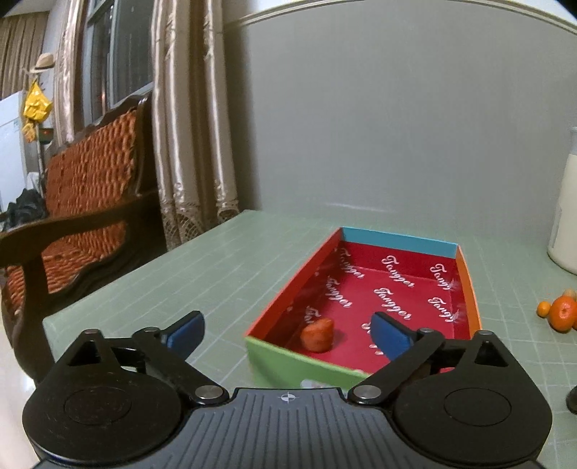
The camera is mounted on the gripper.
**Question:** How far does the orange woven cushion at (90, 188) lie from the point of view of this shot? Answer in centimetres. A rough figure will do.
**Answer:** I'd estimate 88 cm.

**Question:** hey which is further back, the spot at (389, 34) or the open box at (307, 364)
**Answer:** the spot at (389, 34)

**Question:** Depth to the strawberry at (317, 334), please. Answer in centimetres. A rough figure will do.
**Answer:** Close to 23 cm.

